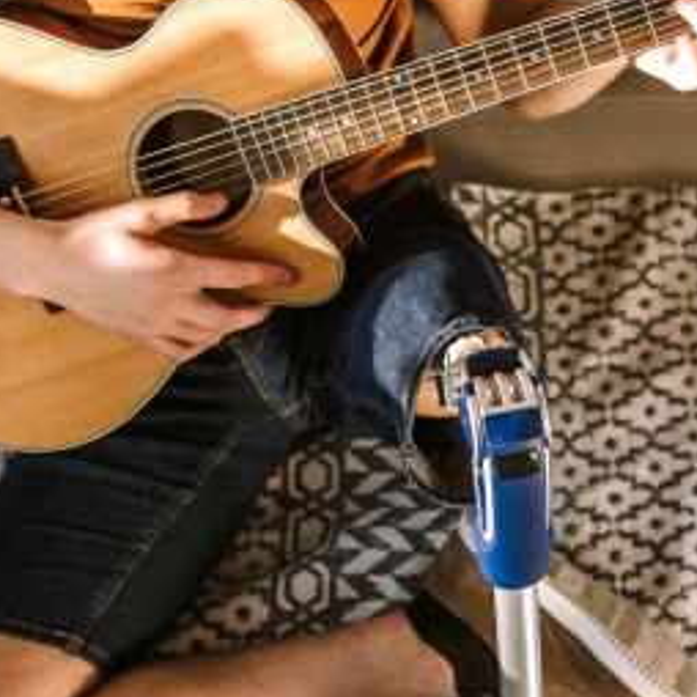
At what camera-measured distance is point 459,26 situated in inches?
65.6

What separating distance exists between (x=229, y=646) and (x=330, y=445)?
10.0 inches

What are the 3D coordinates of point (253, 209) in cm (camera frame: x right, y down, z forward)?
(-9, -13, 160)

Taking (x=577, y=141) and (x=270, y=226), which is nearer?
(x=270, y=226)

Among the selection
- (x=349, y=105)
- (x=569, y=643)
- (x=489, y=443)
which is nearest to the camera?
(x=489, y=443)

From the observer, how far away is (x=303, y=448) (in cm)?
201

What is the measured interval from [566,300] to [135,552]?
613mm

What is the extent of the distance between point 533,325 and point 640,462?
0.69 feet

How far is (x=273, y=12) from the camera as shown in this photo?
1529 mm

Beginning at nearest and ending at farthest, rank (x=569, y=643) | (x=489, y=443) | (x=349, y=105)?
1. (x=489, y=443)
2. (x=349, y=105)
3. (x=569, y=643)

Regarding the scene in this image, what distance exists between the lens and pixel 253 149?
1.57m

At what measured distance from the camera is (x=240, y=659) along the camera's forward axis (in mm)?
1834

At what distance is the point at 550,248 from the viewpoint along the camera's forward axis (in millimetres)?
2068

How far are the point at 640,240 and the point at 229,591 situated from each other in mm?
641

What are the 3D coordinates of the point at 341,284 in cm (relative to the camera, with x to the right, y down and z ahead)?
(-1, -6, 165)

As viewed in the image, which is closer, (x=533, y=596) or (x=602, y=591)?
(x=533, y=596)

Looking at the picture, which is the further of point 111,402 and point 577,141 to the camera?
point 577,141

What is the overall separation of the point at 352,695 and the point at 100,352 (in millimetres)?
461

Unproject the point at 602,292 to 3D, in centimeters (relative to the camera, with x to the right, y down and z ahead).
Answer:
(31, -7, 204)

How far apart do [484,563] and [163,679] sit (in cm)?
59

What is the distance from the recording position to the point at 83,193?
1642 millimetres

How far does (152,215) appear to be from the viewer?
1566mm

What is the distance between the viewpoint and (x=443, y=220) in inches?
66.4
